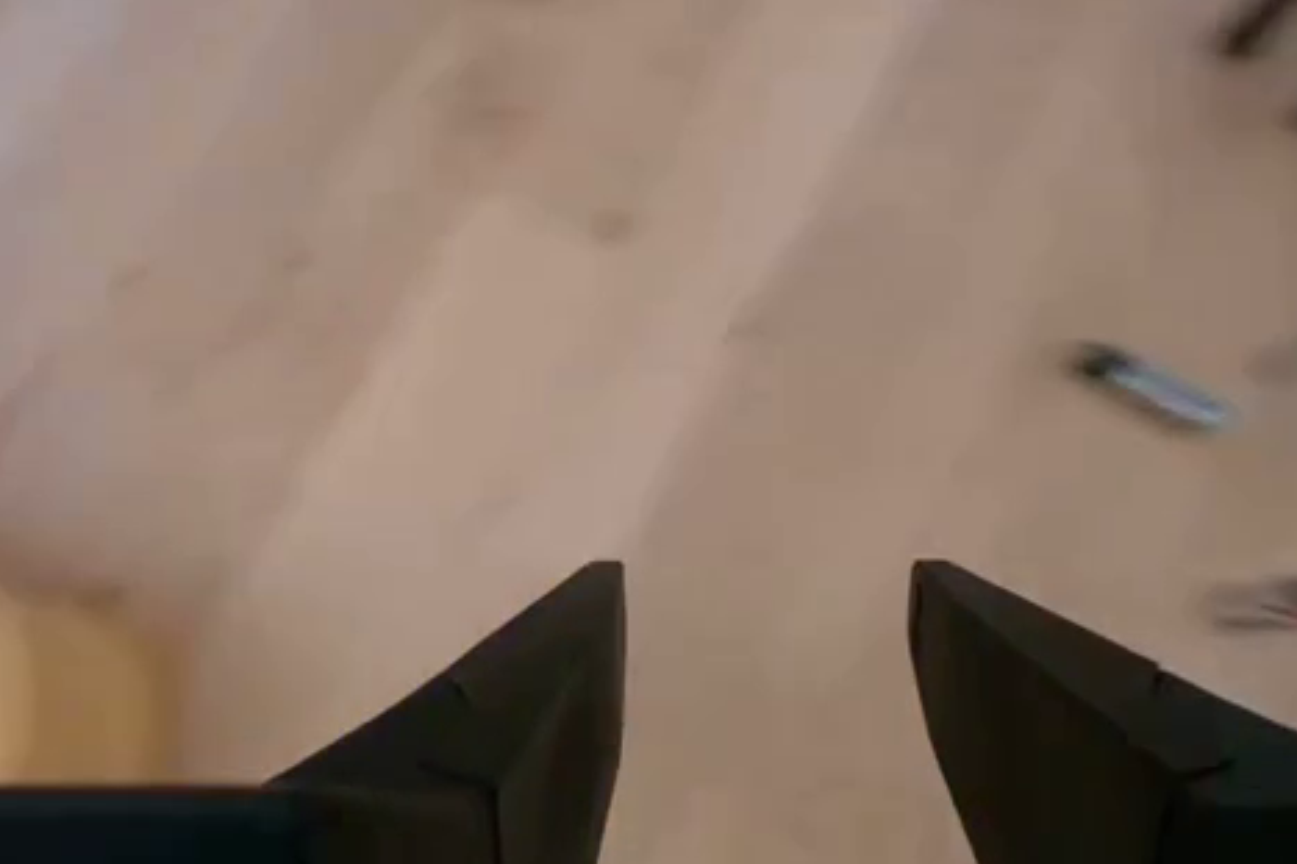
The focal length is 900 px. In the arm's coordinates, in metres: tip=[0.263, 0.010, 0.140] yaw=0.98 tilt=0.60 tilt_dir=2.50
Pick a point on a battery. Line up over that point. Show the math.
Battery: pixel (1142, 384)
Where the gripper would land: (709, 652)
Offset right in the picture ≈ 0.127 m
Offset up in the picture ≈ 0.077 m
Picture right, in the arm's axes = (cos(yaw), sin(yaw)) = (cos(0.98), sin(0.98)) = (0.557, 0.830)
Picture up, in the arm's axes = (-sin(yaw), cos(yaw)) = (-0.830, 0.557)
Move = offset right · picture right + offset up · picture up = 0.127 · (0.557, 0.830) + 0.077 · (-0.830, 0.557) = (0.007, 0.148) m
Goal = tip + move = (0.263, 0.010) + (0.007, 0.148) = (0.270, 0.158) m
Length of the move = √(0.007² + 0.148²) = 0.148 m
Lined up before moving (within 0.02 m)? 0.148 ≥ 0.02, so no
